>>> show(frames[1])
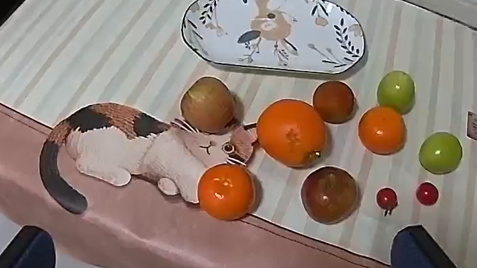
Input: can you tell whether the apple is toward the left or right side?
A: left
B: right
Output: B
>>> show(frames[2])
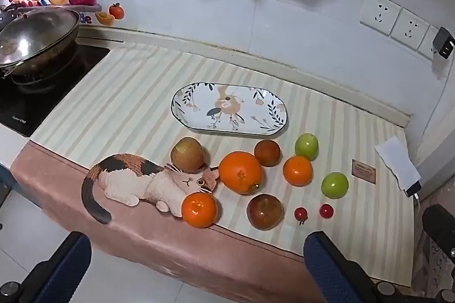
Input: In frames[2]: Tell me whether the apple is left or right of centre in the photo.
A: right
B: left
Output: A
